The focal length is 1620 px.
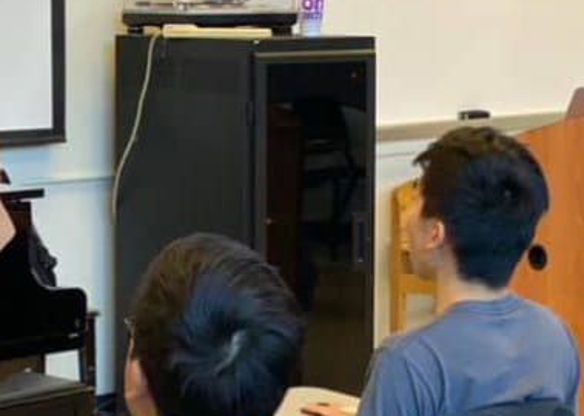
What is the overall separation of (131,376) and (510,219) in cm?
89

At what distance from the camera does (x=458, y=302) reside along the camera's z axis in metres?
2.32

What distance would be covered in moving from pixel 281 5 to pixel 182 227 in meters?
0.80

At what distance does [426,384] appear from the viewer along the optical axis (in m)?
2.17

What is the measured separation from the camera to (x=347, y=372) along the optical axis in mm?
4954

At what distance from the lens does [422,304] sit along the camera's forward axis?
224 inches

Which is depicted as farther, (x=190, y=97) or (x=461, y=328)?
(x=190, y=97)

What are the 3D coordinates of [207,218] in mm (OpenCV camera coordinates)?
(-247, 29, 4715)

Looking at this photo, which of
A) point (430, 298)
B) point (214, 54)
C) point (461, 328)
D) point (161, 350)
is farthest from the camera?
point (430, 298)

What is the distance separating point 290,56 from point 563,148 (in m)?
1.02

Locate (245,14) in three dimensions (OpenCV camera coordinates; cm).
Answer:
(-14, -57, 482)

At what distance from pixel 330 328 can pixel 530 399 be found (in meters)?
2.71

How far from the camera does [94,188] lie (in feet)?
16.3

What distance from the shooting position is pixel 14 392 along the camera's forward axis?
12.2ft

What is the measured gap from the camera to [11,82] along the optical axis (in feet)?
15.4

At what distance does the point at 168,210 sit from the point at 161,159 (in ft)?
0.51

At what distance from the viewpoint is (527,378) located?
7.31ft

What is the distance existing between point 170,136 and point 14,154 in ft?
1.52

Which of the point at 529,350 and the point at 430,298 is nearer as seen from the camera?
the point at 529,350

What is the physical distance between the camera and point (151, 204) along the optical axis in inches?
191

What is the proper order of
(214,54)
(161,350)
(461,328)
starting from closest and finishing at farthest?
(161,350)
(461,328)
(214,54)

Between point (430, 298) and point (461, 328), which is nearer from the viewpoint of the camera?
point (461, 328)

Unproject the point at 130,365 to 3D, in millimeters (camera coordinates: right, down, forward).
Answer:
(-170, 167, 1696)
